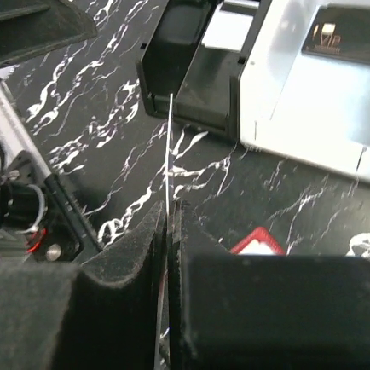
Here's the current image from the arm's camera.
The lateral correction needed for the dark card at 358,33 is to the right.
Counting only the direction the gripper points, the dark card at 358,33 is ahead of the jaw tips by twenty-two centimetres.
